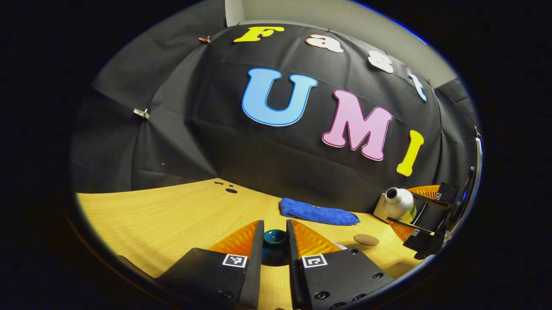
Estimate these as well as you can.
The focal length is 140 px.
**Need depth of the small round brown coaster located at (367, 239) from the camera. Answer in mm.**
274 mm

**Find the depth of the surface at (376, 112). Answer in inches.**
20.5 in

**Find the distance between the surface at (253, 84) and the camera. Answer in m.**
0.559 m

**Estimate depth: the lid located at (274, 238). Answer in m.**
0.109 m

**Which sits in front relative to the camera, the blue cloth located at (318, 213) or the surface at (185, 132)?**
the blue cloth located at (318, 213)

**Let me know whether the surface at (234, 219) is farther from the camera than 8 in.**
yes

